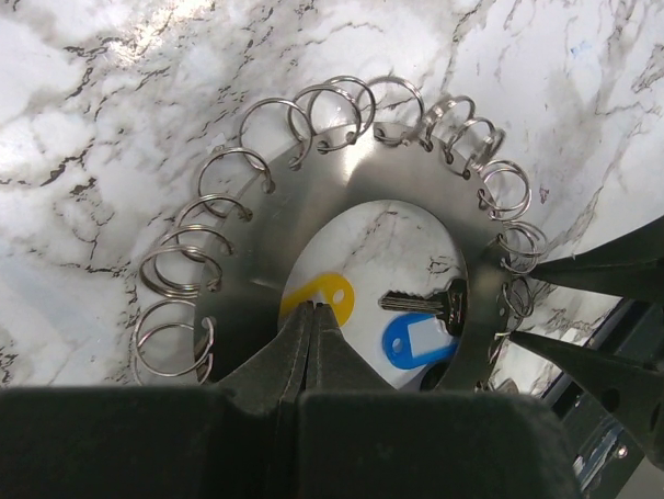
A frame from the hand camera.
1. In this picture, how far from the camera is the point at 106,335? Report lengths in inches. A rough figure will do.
5
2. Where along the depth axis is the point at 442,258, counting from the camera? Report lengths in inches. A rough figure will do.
7
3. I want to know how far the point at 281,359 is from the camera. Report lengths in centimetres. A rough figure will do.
9
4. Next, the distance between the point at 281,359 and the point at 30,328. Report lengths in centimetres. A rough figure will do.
7
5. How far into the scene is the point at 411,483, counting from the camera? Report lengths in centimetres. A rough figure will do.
3
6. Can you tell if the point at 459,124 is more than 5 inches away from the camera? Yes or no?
Yes.
